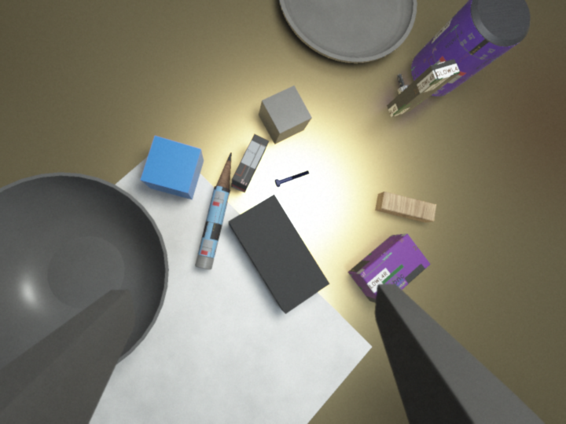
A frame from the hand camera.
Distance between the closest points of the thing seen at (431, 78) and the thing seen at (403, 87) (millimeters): 8
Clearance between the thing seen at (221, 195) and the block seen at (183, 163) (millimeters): 20
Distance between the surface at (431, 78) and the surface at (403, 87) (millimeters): 87
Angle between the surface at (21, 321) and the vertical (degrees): 43
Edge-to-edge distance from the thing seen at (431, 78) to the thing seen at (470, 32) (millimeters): 22
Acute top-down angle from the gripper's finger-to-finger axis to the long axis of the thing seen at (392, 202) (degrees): 13
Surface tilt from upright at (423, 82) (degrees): 0
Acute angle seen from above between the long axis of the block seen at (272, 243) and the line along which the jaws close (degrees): 59
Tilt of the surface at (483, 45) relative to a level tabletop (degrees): 90
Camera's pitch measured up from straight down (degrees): 11
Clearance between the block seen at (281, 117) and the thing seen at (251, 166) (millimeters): 15
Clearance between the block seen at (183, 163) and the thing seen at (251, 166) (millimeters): 37
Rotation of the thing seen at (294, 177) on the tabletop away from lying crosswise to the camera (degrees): 21
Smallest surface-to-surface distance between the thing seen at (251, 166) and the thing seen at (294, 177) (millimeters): 24
